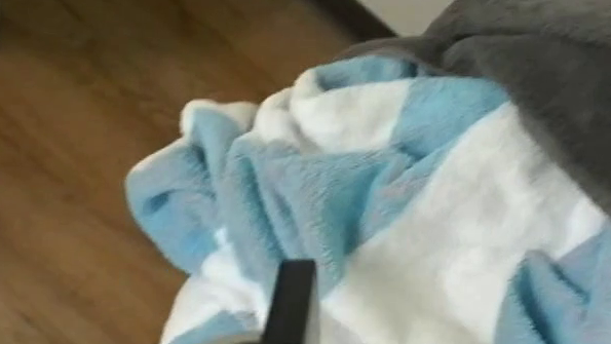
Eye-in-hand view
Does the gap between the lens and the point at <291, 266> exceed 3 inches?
yep

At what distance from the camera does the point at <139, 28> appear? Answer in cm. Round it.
approximately 124 centimetres

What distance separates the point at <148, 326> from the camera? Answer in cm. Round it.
approximately 111 centimetres

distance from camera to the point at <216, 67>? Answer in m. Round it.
approximately 1.23 metres

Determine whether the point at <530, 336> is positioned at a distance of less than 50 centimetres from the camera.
yep

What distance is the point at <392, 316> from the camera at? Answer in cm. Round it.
approximately 39 centimetres

